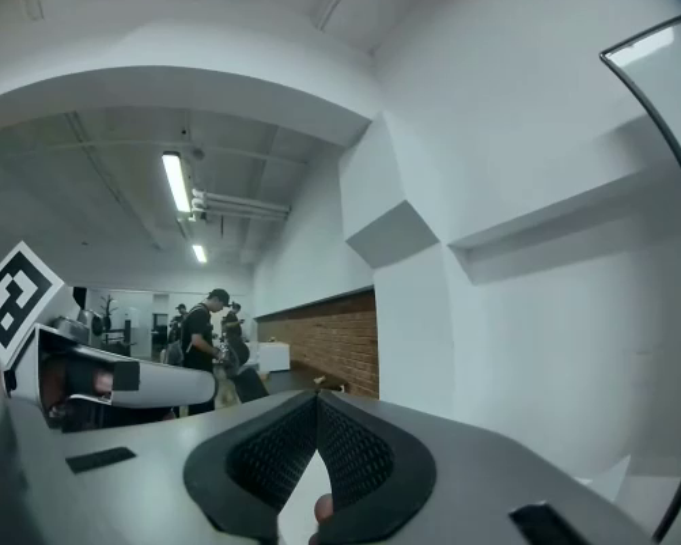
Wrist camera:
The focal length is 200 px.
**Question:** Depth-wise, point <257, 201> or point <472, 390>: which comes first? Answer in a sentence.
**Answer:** Of point <257, 201> and point <472, 390>, nearest the camera position is point <472, 390>.

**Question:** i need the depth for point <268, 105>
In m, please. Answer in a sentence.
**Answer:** Point <268, 105> appears at a camera distance of 0.76 meters.

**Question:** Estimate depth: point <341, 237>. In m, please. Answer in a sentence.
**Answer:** The z-distance from the camera to point <341, 237> is 1.49 meters.

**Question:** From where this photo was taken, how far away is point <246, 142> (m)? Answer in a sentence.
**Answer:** From the lens, point <246, 142> is about 2.01 meters away.

